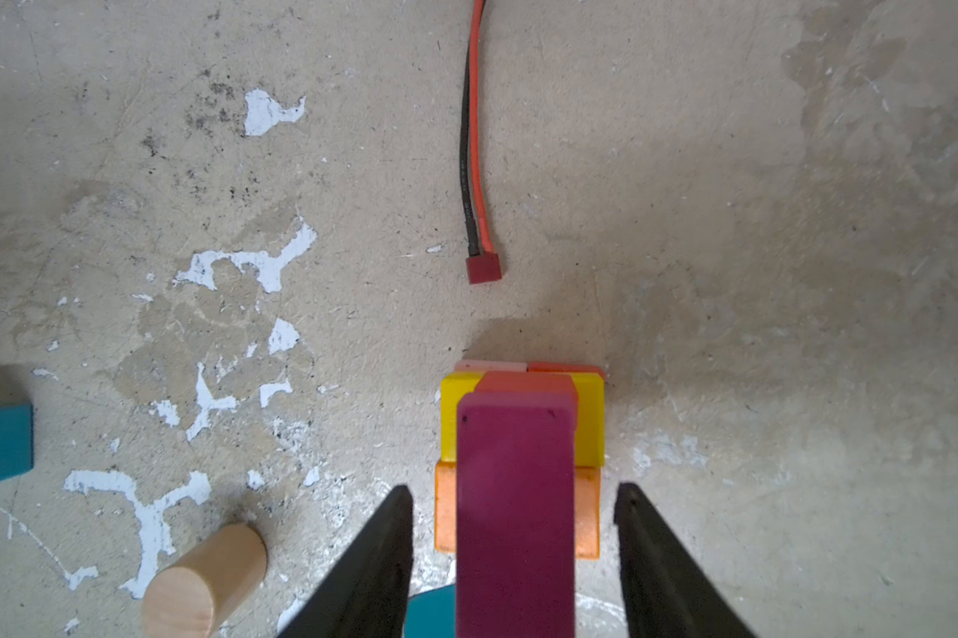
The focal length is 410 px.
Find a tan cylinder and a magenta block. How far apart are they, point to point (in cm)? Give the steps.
Tan cylinder: pixel (203, 587), depth ≈ 15.1 cm
Magenta block: pixel (515, 427), depth ≈ 9.8 cm
Difference across the image ≈ 13.8 cm
Depth difference = 15.1 - 9.8 = 5.3 cm
Total distance = sqrt(difference across the image^2 + depth difference^2) = sqrt(13.8^2 + 5.3^2) = 14.8 cm
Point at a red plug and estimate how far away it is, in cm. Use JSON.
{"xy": [483, 265], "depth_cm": 16.9}
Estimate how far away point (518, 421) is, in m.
0.098
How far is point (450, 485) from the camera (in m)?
0.143
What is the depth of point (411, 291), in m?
0.179
